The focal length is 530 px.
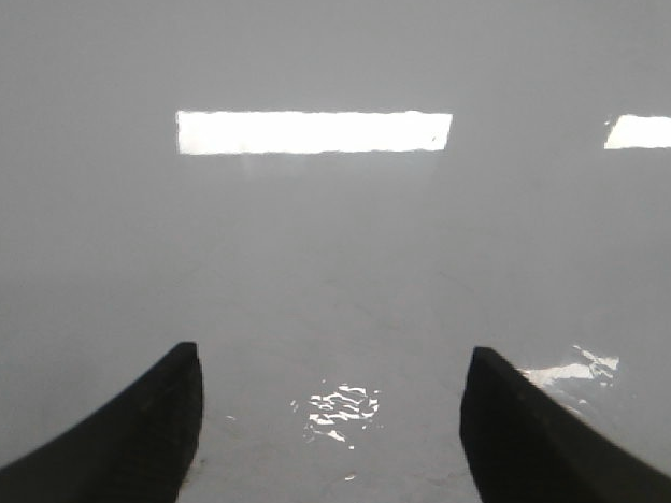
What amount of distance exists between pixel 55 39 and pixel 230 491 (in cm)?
20.3

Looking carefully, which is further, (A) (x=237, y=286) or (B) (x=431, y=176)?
(B) (x=431, y=176)

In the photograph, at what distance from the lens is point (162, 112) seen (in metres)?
0.237

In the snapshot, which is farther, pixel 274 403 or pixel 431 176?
pixel 431 176

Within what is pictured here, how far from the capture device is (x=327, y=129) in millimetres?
259

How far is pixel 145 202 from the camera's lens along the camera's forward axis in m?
0.226

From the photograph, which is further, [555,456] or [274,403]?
[274,403]

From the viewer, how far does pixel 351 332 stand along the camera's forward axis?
23.9 centimetres

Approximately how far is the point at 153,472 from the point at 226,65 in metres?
0.210

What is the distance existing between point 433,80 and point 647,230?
144 millimetres

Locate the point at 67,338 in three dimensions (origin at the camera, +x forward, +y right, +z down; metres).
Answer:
(0.206, -0.102, 0.033)

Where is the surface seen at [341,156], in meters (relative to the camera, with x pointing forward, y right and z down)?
(0.258, 0.003, -0.047)

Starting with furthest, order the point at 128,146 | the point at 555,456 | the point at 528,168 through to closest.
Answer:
the point at 528,168, the point at 128,146, the point at 555,456

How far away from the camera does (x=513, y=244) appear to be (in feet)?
0.893

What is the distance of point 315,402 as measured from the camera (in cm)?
22.8

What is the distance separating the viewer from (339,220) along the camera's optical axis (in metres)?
0.249

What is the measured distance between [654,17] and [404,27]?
18.6 centimetres

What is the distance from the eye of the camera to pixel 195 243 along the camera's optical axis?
22.8 cm

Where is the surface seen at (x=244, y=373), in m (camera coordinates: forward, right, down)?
(0.222, -0.038, 0.050)

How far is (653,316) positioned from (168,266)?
9.47 inches

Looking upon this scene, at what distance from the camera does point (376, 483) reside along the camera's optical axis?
228mm

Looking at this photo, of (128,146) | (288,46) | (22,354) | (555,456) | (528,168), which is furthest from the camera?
(528,168)
